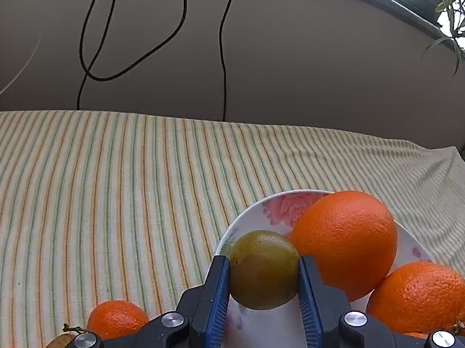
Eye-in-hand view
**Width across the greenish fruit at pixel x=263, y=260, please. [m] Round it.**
0.03 metres.

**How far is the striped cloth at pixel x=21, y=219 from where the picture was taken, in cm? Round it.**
15 centimetres.

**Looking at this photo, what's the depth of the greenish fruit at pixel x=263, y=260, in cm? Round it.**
11 centimetres.

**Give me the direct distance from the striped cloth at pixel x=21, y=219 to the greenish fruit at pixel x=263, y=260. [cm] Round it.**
17 centimetres.

